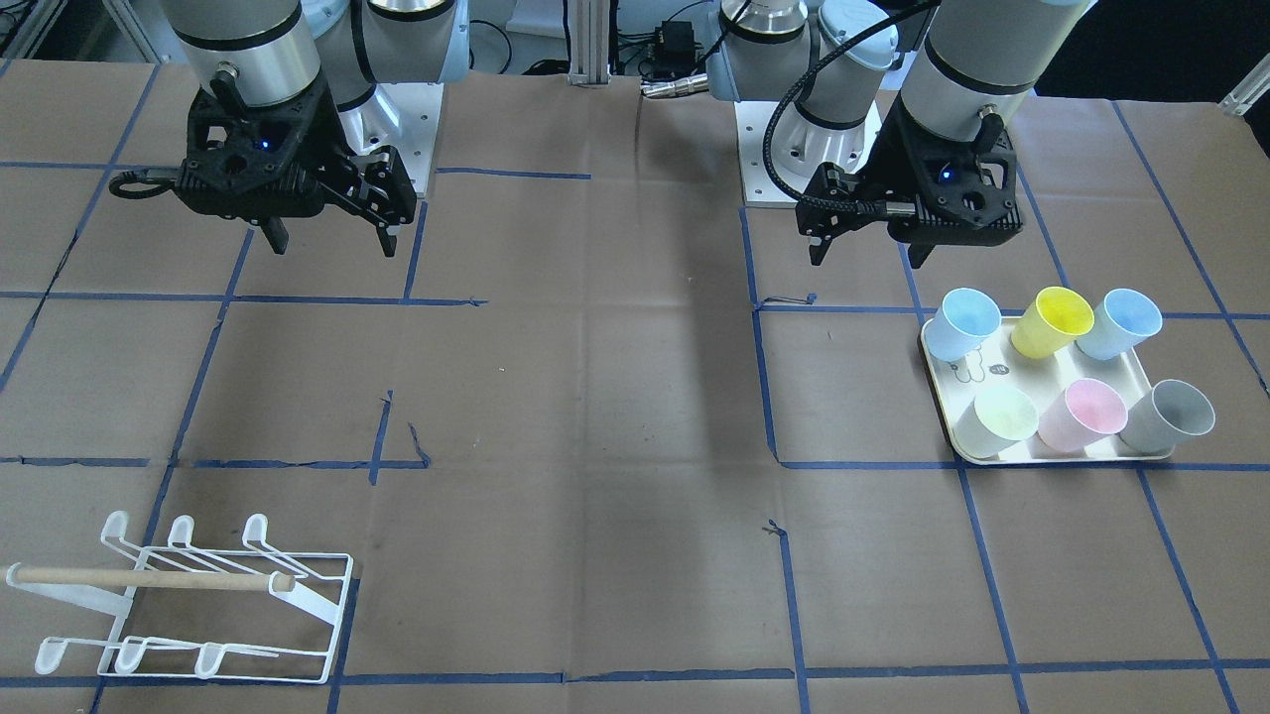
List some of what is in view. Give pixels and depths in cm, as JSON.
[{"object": "grey cup", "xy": [1175, 412], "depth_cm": 87.9}, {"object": "aluminium frame post", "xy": [589, 19], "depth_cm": 108.7}]
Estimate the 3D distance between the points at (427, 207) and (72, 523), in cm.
58.8
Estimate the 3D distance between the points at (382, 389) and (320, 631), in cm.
29.7
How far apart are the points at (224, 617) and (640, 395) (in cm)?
53.0
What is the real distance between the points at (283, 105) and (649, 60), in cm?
199.1
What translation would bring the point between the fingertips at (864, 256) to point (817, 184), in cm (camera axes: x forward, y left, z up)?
-7.5, 6.3, 4.6
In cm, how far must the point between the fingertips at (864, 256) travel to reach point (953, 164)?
16.8
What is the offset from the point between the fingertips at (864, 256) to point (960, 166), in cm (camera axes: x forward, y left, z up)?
-16.8, -0.9, 3.4
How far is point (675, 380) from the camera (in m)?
0.918
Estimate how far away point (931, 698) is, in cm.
74.2
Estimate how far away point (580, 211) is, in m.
1.056
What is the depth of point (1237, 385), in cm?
96.0
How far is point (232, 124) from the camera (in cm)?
43.4
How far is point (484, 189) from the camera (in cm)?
106.6
